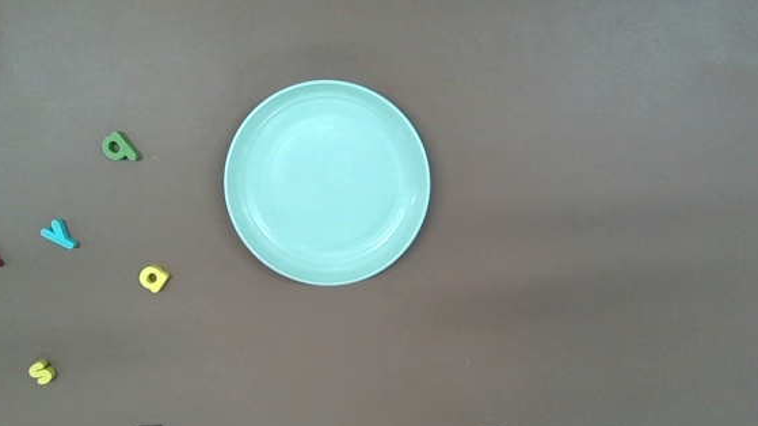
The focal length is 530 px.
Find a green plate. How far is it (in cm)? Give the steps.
Location: (327, 182)
Edges: (224, 183), (430, 183)
Span in pixels = 430 - 224 = 206 px
Real span ≈ 19.9 cm
Distance from the camera = focal length · real span / span in pixels = 530 · 19.9 / 206 = 51.2 cm
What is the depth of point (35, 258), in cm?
54.3
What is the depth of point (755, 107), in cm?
52.1
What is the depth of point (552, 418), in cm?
59.7
